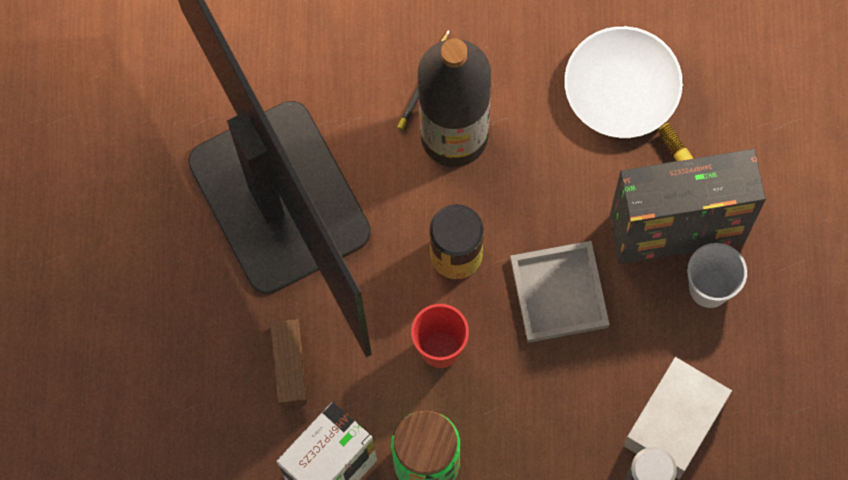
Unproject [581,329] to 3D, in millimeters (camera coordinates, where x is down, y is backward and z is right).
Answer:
(112, -2733, 197)

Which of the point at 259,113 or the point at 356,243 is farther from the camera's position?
the point at 356,243

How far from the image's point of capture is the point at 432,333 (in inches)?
108.08

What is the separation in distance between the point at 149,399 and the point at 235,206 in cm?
26.9

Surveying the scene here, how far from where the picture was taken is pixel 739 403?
2.722 metres

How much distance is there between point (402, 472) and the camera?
8.526ft

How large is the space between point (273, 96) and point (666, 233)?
0.551m

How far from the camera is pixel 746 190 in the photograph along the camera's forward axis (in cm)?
258.8

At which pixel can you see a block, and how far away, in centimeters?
(288,362), 271.8 centimeters

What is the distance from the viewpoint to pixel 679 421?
2.653 m

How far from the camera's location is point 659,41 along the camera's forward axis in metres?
2.812

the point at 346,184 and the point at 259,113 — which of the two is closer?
the point at 259,113

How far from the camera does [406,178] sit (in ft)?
9.205

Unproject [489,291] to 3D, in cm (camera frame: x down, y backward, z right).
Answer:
(6.5, -276.5, 8.3)

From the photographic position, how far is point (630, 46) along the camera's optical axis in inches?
111.55

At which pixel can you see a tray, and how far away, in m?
(559, 291), 2.760 m

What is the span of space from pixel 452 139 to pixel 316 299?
271 mm

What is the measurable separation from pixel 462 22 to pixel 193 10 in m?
0.431
